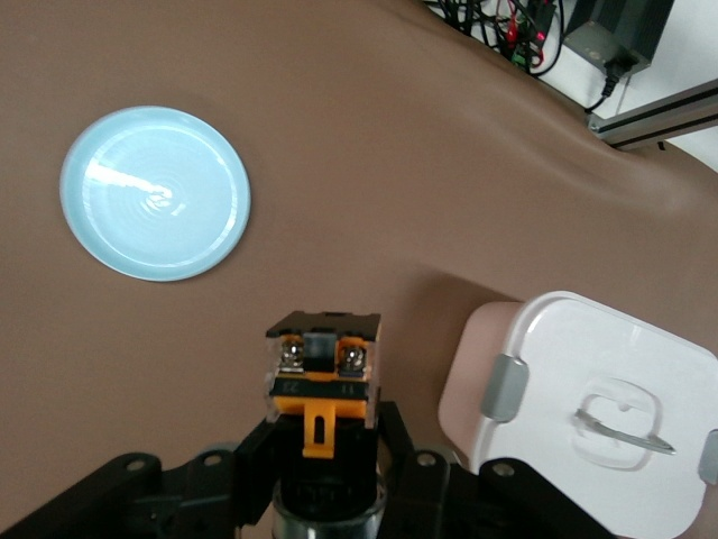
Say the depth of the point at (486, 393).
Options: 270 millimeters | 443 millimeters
443 millimeters
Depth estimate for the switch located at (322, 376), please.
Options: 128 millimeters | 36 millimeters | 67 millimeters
128 millimeters
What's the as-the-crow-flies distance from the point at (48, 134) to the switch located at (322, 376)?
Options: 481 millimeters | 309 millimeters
481 millimeters
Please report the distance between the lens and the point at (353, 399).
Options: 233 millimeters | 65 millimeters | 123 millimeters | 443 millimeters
123 millimeters
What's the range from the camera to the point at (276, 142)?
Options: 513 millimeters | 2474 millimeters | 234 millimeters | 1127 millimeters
513 millimeters
